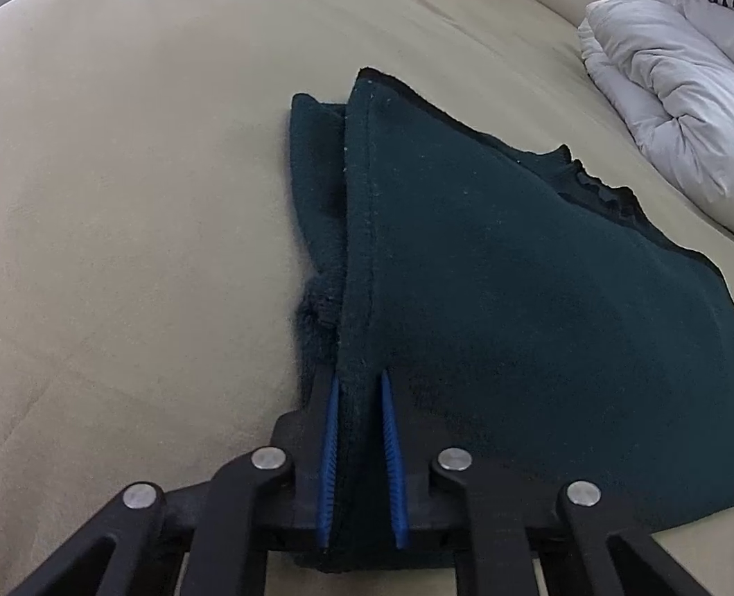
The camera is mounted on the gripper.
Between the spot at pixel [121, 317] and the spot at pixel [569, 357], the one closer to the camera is the spot at pixel [121, 317].
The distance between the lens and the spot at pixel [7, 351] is 9.3 cm.
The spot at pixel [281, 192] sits 17.4 cm from the camera.
